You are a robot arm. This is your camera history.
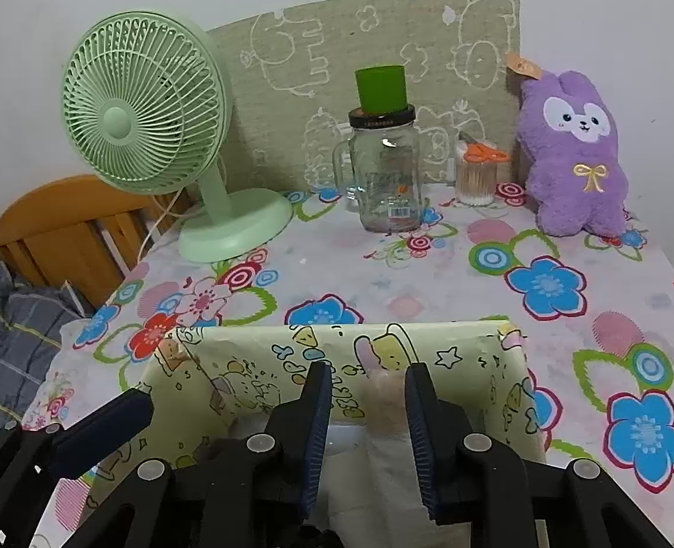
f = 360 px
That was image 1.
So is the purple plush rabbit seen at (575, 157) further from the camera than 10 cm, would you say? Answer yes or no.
yes
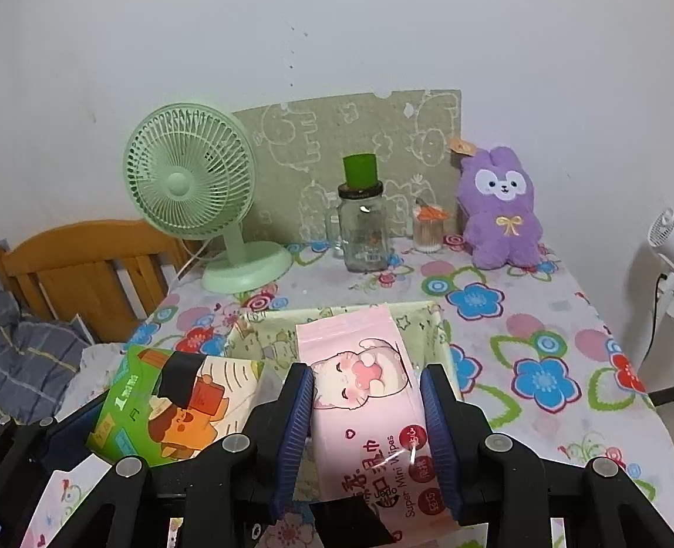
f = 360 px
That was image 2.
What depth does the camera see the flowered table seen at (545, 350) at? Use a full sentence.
From the viewpoint of this photo, the flowered table seen at (545, 350) is 37.3 cm away.
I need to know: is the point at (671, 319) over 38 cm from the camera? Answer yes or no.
yes
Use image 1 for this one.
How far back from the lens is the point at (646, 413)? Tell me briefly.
The depth at the point at (646, 413) is 17.7 cm.
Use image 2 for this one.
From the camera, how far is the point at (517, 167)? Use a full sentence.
Along the camera's viewing axis, the point at (517, 167) is 55.9 cm out.
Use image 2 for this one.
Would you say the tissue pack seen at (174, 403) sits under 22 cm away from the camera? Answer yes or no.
yes
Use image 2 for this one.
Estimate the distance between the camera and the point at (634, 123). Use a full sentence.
The distance between the lens and the point at (634, 123) is 50.6 cm.
